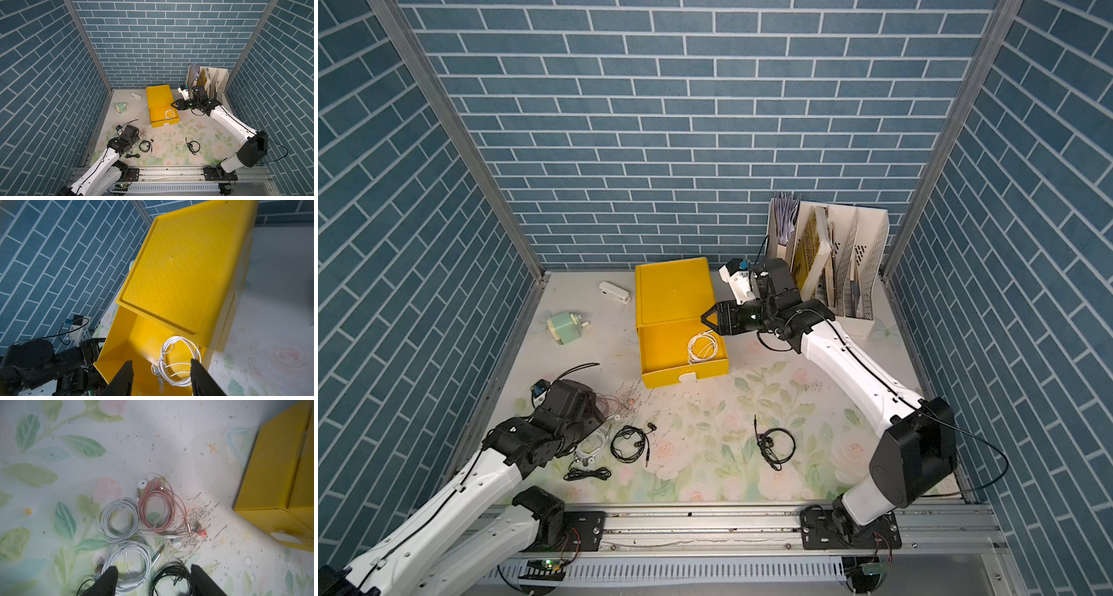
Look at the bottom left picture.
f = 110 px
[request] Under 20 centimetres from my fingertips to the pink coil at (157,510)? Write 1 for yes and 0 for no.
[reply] 1
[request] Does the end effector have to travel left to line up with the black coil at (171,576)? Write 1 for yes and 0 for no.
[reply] 0
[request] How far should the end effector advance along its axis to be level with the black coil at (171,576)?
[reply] I'd say 1.9 inches.
